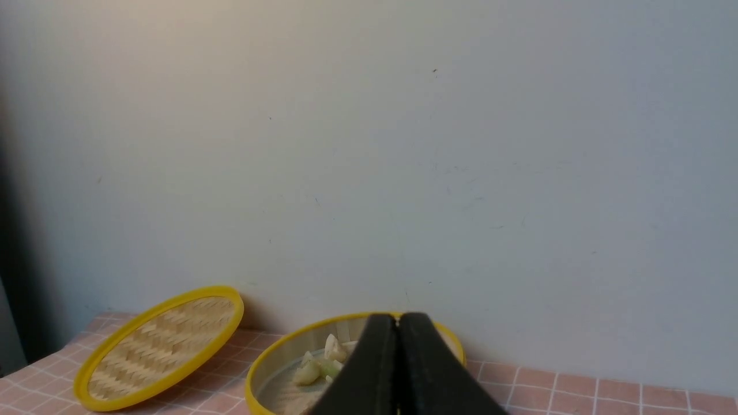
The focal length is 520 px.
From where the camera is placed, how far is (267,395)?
63.0 centimetres

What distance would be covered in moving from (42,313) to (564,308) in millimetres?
1137

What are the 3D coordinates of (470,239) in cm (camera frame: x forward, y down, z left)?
(68.3, 2.9, -11.7)

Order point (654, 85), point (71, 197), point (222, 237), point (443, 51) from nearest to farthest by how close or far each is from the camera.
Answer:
point (654, 85) < point (443, 51) < point (222, 237) < point (71, 197)

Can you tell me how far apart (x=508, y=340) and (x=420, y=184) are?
24.0 centimetres

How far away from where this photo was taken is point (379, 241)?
2.446ft

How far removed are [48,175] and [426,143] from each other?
2.585 feet

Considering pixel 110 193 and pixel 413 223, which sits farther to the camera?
pixel 110 193

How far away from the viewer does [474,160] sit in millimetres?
649

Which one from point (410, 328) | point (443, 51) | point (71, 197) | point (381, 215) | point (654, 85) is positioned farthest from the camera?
point (71, 197)

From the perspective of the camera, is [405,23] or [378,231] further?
[378,231]

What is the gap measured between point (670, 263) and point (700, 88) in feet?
0.62

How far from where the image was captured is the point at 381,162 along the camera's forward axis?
70.6 cm

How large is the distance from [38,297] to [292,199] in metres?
0.77

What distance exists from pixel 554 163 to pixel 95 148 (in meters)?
0.79

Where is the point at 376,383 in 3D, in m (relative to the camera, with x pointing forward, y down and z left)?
(0.085, 0.027, 0.001)

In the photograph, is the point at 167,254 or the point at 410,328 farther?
the point at 167,254

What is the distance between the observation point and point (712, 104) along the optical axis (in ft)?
1.72

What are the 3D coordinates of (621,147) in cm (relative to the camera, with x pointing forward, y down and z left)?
(57.3, -7.6, -26.3)

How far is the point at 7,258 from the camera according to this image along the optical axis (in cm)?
118.0

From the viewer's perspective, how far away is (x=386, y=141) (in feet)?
2.28

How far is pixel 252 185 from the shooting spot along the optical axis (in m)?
0.81

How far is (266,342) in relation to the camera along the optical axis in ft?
2.83
